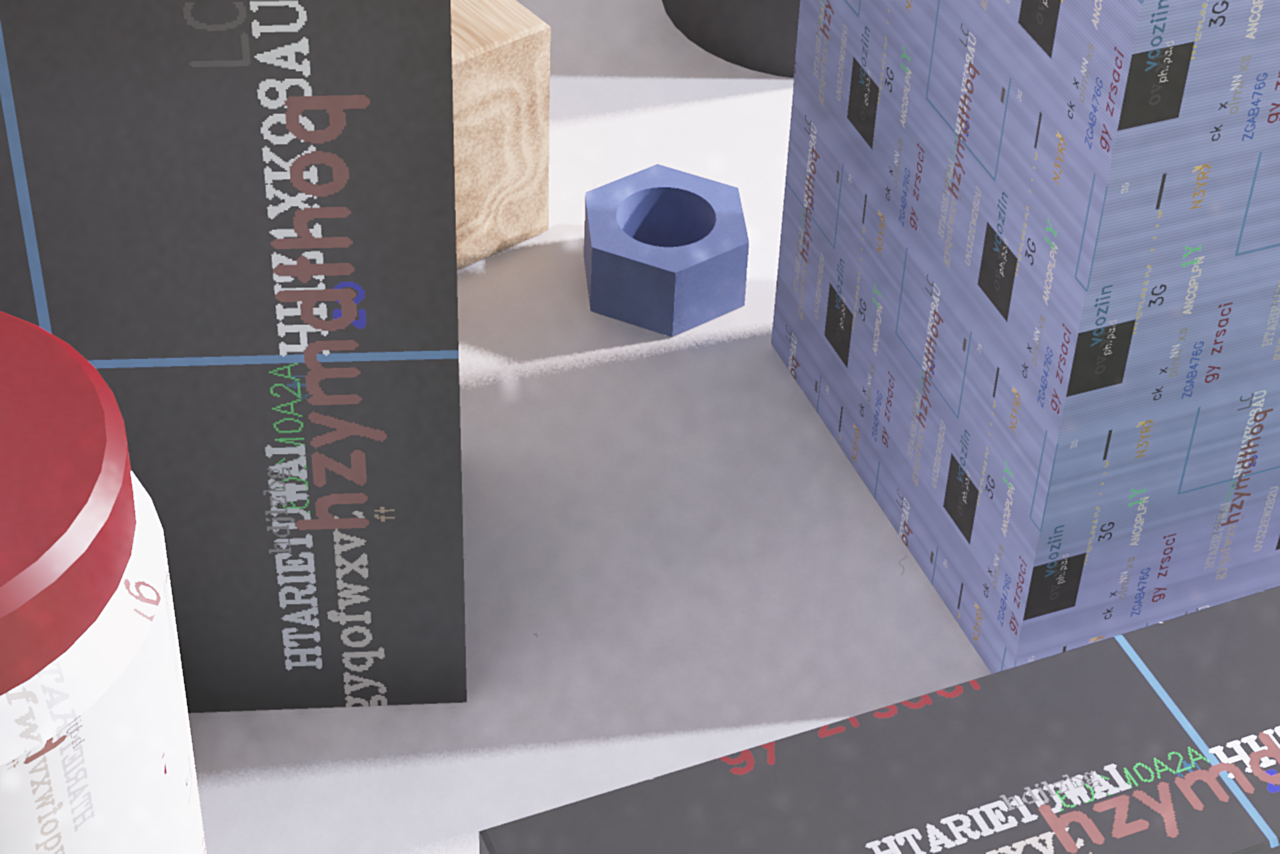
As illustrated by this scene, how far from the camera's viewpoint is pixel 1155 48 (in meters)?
0.347

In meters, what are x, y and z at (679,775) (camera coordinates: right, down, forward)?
(0.006, 0.052, 0.370)

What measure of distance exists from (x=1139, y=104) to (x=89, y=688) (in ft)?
0.557

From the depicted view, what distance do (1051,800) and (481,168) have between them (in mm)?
199

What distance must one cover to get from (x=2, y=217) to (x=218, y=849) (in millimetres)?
114

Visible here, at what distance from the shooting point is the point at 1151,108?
0.354m

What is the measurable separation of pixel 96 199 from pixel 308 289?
34mm

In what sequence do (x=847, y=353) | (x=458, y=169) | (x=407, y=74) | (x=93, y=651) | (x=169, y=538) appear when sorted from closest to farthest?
(x=93, y=651)
(x=407, y=74)
(x=169, y=538)
(x=847, y=353)
(x=458, y=169)

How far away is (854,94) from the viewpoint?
43.8 cm

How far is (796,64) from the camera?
0.460 m

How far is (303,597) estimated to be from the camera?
1.345 ft

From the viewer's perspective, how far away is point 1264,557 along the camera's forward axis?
43.7 cm

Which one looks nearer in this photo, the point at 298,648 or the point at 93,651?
the point at 93,651

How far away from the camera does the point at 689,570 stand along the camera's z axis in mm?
457

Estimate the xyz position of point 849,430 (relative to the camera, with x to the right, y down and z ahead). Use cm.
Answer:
(4.0, 0.1, 47.6)

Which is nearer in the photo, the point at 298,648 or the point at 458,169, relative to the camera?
the point at 298,648

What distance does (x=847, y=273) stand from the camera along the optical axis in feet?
1.507
